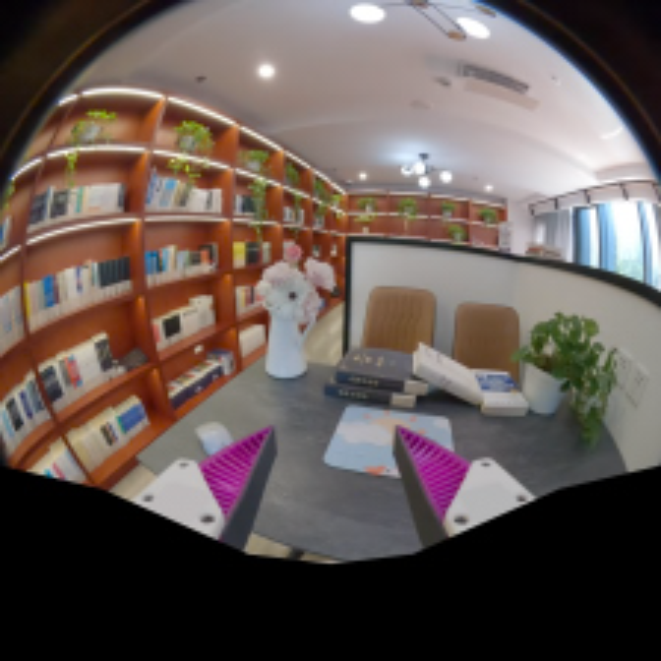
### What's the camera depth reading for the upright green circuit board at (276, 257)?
Not in view

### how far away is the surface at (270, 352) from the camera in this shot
745mm

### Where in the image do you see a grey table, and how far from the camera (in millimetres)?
(331, 509), 333mm

